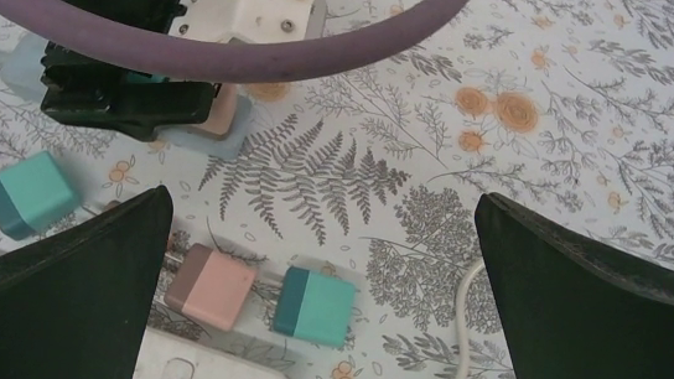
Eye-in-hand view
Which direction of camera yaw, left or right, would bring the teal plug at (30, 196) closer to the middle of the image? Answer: left
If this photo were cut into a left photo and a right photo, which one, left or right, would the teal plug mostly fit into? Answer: left
